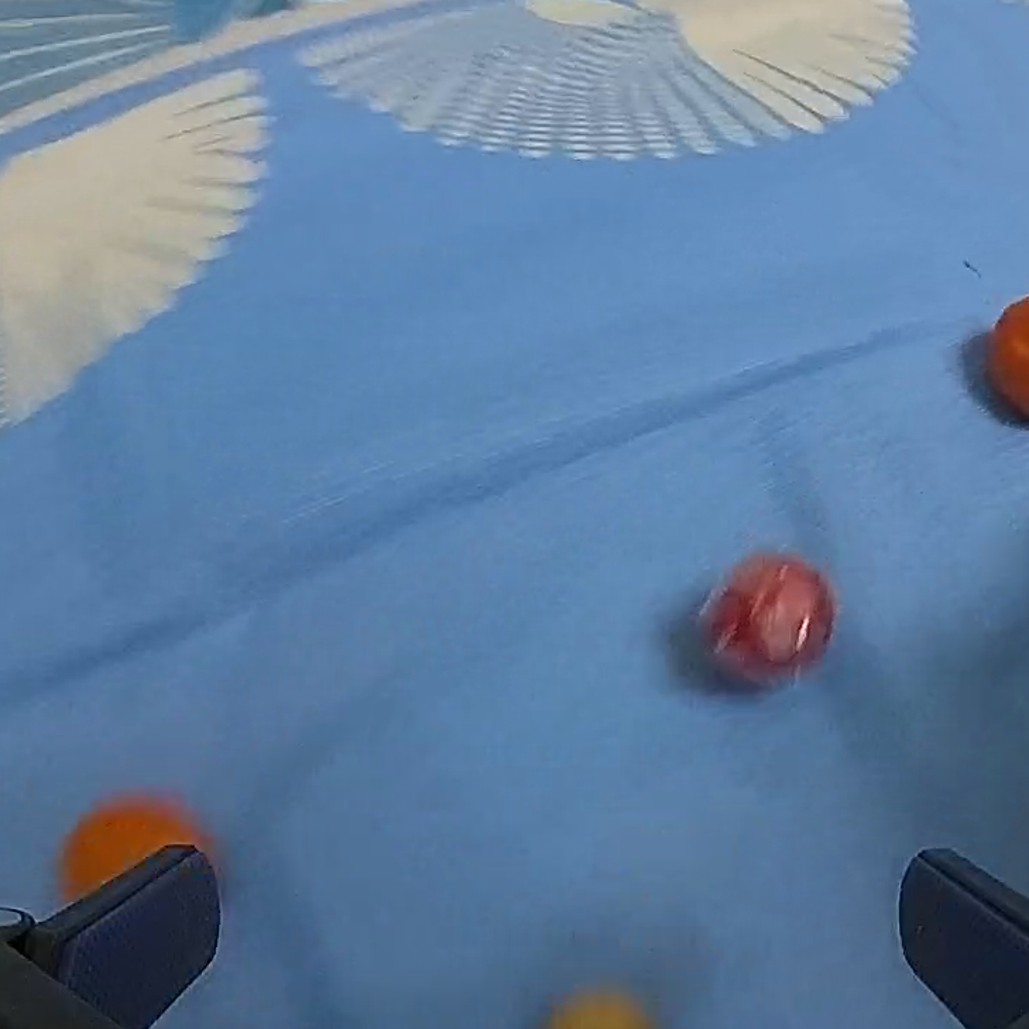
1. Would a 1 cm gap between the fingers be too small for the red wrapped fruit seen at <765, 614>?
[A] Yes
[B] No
[A] Yes
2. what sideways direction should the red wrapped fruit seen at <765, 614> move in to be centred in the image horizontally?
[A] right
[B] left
[B] left
